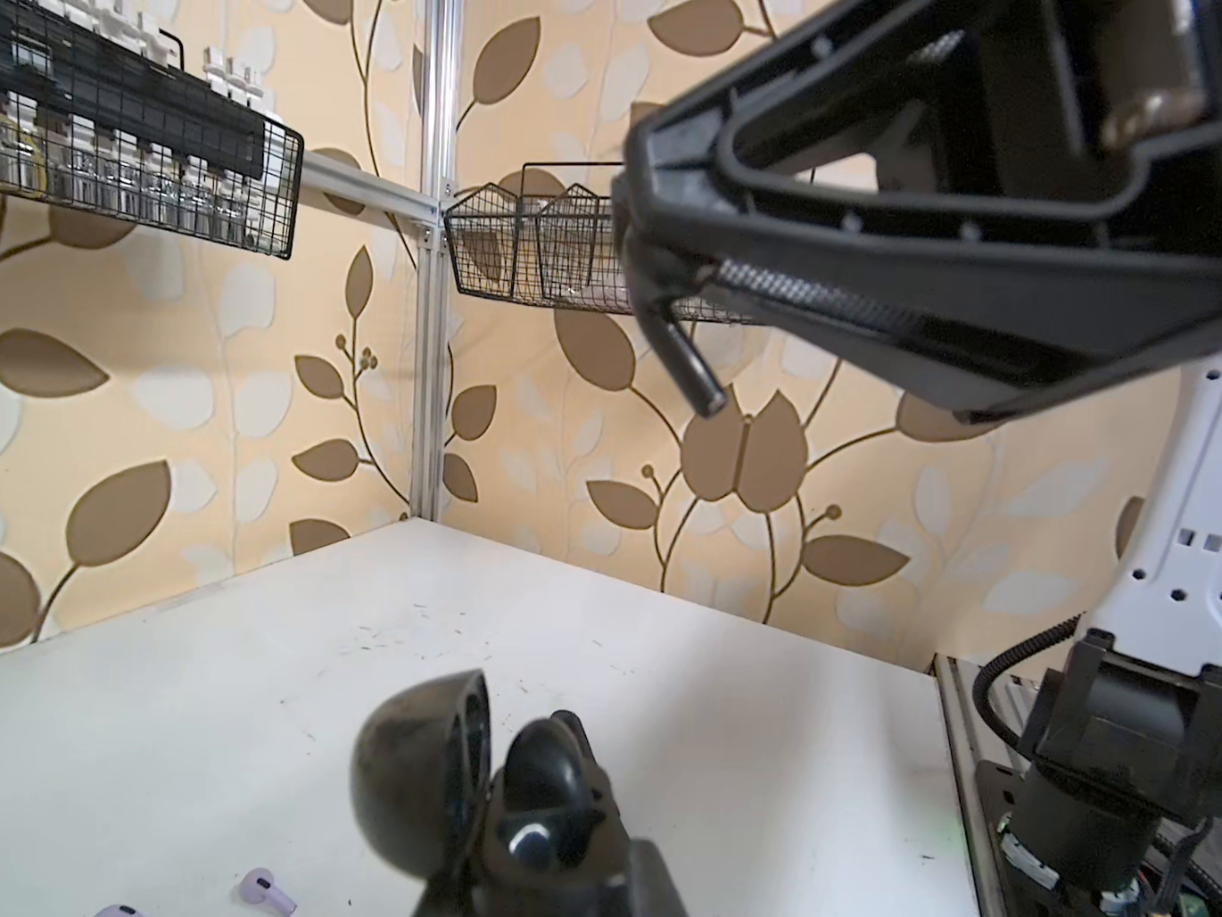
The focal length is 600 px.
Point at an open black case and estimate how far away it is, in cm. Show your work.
Location: (419, 770)
Edge pixels: (350, 774), (488, 774)
Size in the image = 488 − 350 = 138 px
Real size ≈ 2.0 cm
Distance = focal length × real size / size in the image = 600 × 2.0 / 138 = 8.7 cm
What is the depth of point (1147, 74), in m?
0.080
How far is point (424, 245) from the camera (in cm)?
85.0
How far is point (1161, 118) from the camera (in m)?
0.077
